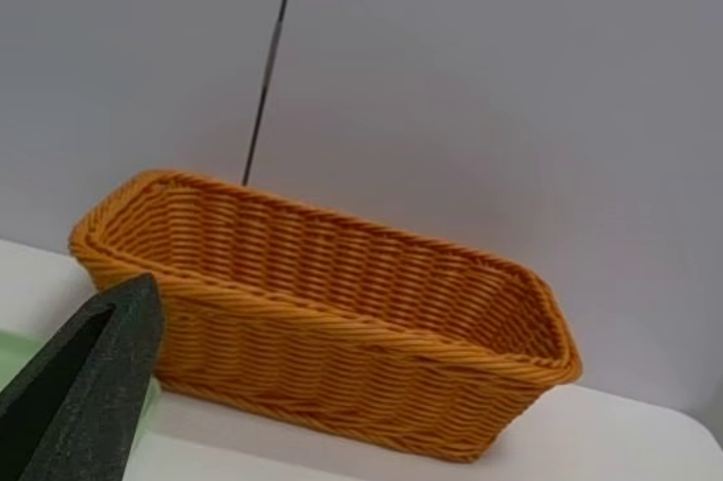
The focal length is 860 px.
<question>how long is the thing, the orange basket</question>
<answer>10.4 inches</answer>
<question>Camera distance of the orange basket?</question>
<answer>17.8 inches</answer>
